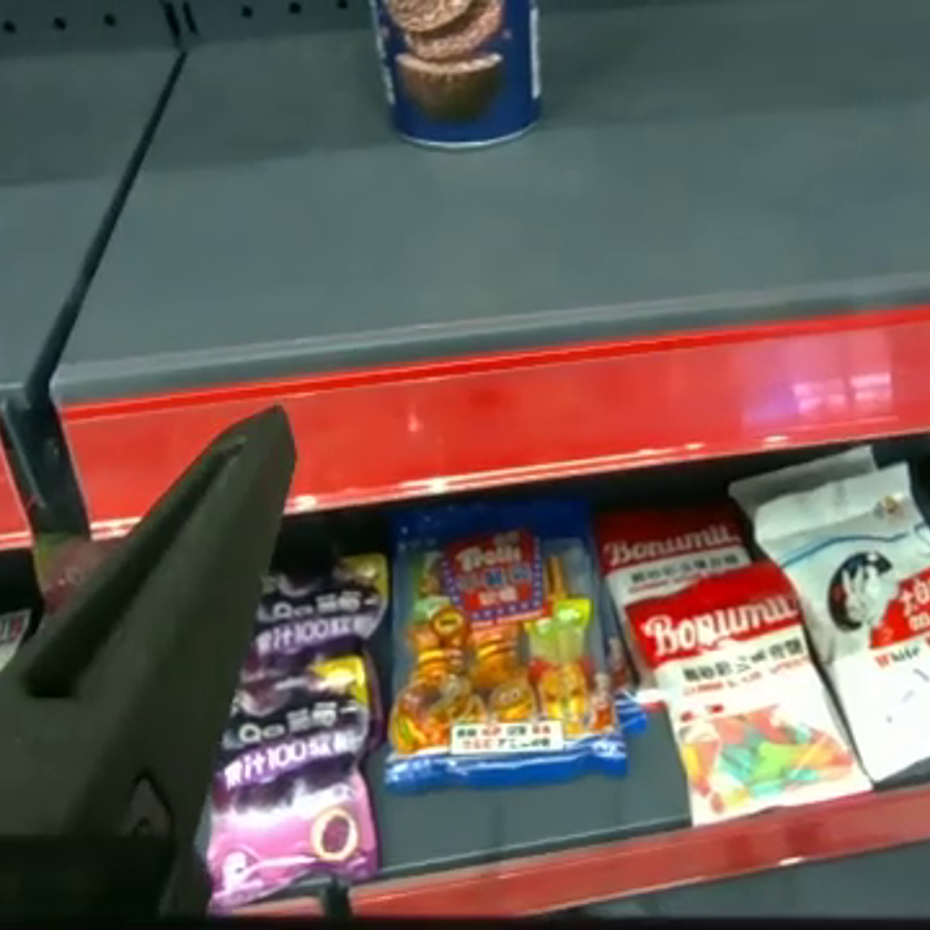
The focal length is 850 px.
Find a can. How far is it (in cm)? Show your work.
Pixel: (455, 42)
Edges: (383, 73), (538, 73)
Size in the image = 538 - 383 = 155 px
Real size ~ 6.2 cm
Distance from the camera = focal length * real size / size in the image = 850 * 6.2 / 155 = 34.0 cm
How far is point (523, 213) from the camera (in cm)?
30.1
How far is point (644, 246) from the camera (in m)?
0.282
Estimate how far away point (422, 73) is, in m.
0.326
